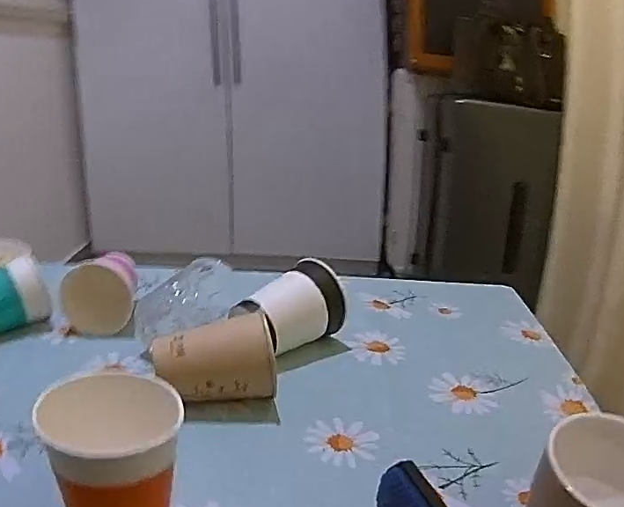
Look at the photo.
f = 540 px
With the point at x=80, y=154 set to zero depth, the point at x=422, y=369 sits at -126 cm.
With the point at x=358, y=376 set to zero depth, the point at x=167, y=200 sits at 131 cm.
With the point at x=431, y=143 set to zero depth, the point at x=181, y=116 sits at 30 cm.
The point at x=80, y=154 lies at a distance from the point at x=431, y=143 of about 117 cm.
